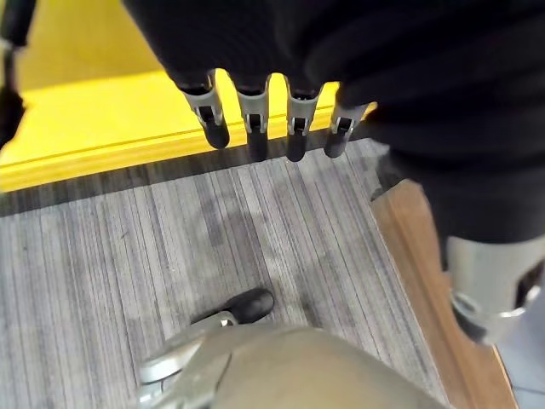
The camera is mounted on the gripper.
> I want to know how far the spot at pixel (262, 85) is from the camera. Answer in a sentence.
The spot at pixel (262, 85) is at a depth of 96 millimetres.
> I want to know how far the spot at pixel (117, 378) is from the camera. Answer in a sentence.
The spot at pixel (117, 378) is at a depth of 512 millimetres.
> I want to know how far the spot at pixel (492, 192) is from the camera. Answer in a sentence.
The spot at pixel (492, 192) is at a depth of 84 millimetres.
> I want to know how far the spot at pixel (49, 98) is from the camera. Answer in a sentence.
The spot at pixel (49, 98) is at a depth of 399 millimetres.
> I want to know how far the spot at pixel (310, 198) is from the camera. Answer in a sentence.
The spot at pixel (310, 198) is at a depth of 659 millimetres.
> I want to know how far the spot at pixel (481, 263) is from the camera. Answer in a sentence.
The spot at pixel (481, 263) is at a depth of 112 millimetres.
